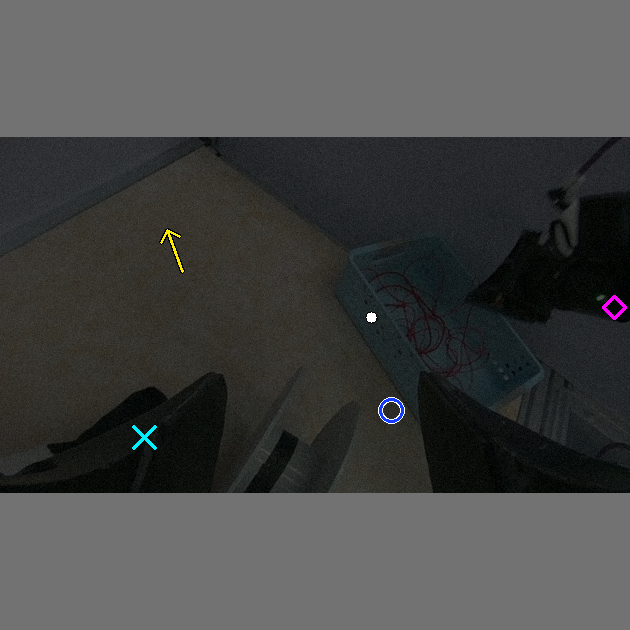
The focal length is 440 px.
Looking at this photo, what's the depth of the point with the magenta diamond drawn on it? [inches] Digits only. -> 16.1
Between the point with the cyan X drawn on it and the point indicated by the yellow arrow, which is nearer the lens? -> point with the cyan X drawn on it
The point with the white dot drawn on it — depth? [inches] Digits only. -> 25.4
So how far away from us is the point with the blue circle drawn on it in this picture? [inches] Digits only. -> 24.6
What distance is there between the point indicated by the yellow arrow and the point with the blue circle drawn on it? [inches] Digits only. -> 16.5
